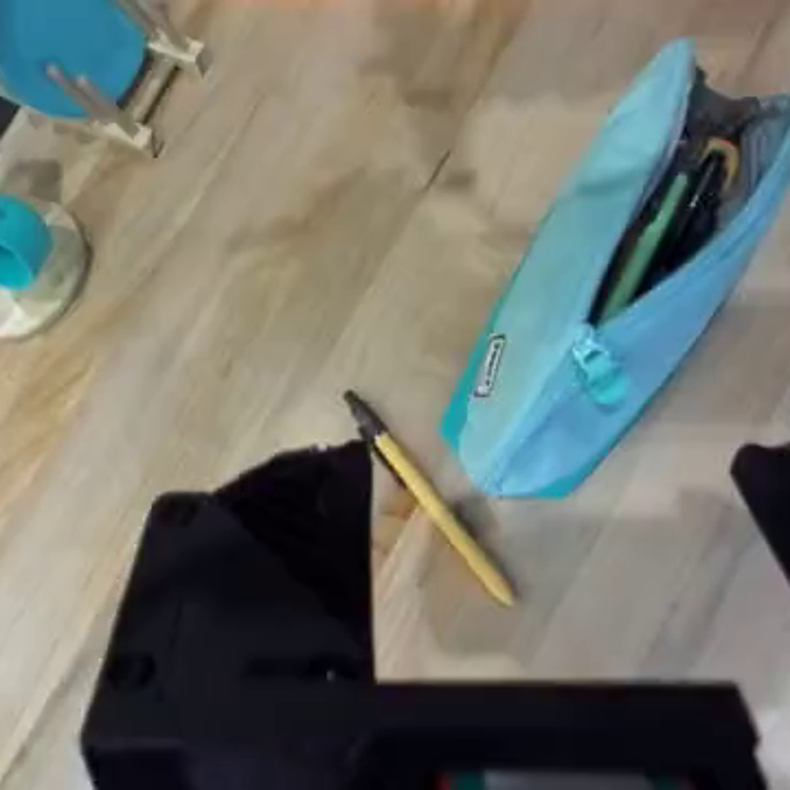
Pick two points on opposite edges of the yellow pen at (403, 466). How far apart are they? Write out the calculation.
Physical size ≈ 14.7 cm
Endpoints: (345, 393), (512, 602)
Size in pixels = sqrt((512 - 345)^2 + (602 - 393)^2) = 268 px
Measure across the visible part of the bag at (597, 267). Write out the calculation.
Physical size ≈ 9.1 cm
Endpoints: (538, 230), (701, 333)
Size in pixels = sqrt((701 - 538)^2 + (333 - 230)^2) = 193 px
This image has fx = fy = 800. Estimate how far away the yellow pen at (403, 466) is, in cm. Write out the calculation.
Distance = focal length * physical size / size in pixels = 800 * 14.7 / 268 = 43.9 cm
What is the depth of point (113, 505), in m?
0.494
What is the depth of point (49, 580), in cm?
49.4
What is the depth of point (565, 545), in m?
0.416
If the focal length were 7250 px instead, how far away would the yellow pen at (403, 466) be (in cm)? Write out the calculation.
Distance = focal length * physical size / size in pixels = 7250 * 14.7 / 268 = 397.7 cm
